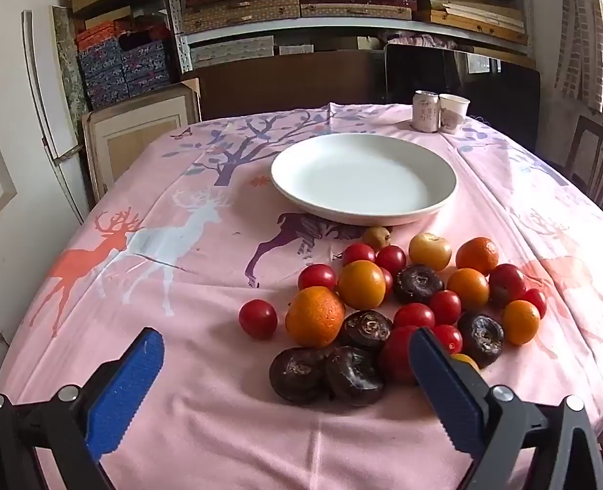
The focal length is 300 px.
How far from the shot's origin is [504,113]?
3.948 ft

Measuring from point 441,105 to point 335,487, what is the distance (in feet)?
2.321

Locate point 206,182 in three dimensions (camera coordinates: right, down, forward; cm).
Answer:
(-15.3, -10.2, 46.0)

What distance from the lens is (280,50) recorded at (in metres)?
1.200

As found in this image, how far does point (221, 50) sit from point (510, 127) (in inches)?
60.57

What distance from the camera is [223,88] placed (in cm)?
122.4

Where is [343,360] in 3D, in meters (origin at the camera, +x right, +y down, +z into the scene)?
(0.027, 0.072, 0.175)

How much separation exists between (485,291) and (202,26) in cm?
144.2

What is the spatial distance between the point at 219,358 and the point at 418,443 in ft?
0.518

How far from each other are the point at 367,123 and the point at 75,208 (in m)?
1.435

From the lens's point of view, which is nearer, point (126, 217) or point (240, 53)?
point (126, 217)

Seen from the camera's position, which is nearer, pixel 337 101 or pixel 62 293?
pixel 62 293

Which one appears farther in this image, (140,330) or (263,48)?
(263,48)

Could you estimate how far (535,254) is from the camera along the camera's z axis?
27.6 cm

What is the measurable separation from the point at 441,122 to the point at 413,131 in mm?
80

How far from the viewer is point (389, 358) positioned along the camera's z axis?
0.181m

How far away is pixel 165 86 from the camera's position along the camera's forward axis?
117.9cm

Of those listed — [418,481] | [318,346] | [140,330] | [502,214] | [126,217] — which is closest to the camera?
[418,481]

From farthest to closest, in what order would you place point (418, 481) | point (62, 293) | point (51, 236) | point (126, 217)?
point (51, 236), point (126, 217), point (62, 293), point (418, 481)

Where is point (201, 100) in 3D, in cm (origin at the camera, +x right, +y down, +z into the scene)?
(-46.0, -68.3, 123.5)

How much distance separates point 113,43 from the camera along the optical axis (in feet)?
3.458

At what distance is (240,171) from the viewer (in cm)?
48.0

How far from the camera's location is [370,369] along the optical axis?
18.3 cm
